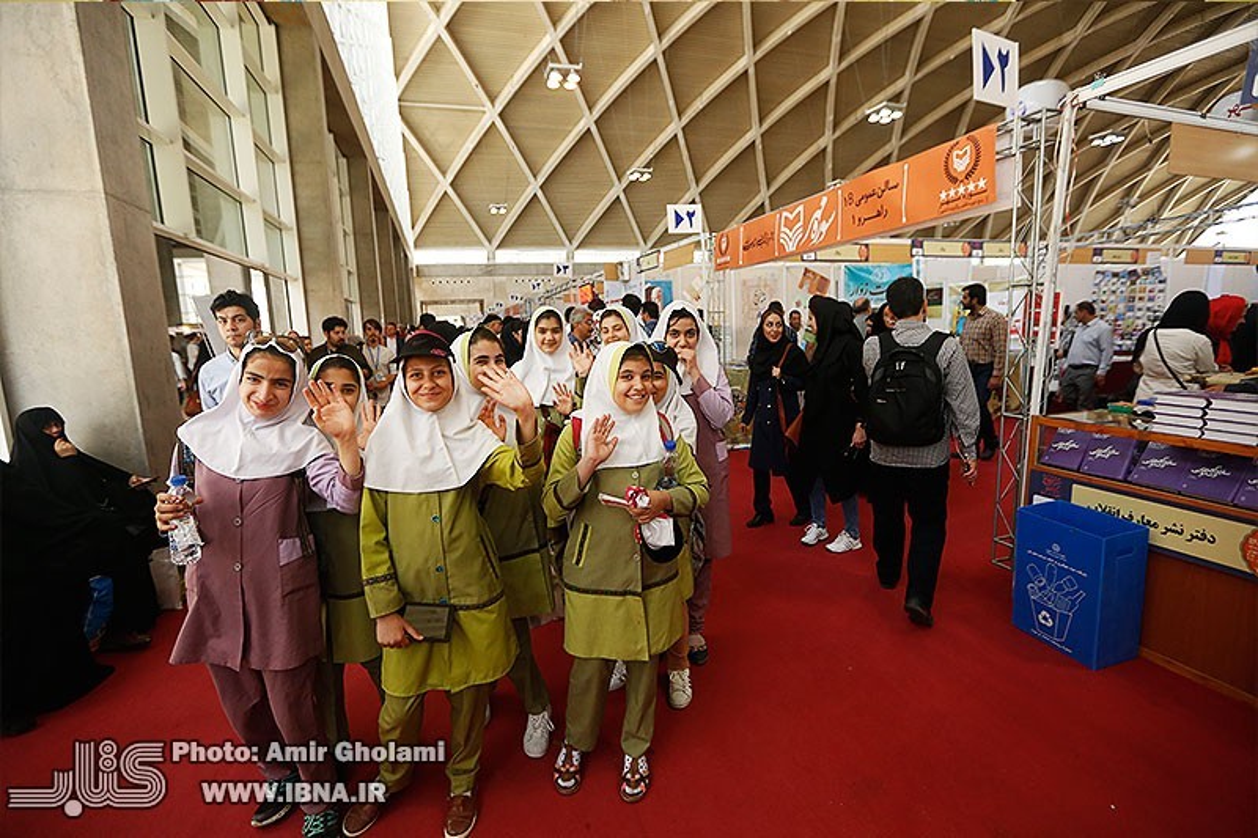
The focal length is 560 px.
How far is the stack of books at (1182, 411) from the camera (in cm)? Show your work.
Endpoints: (1150, 410), (1208, 410)
Real span ~ 28.6 cm
Apparent span = 1208 - 1150 = 58 px
Distance from the camera = focal length * real span / apparent span = 560 * 28.6 / 58 = 276.1 cm
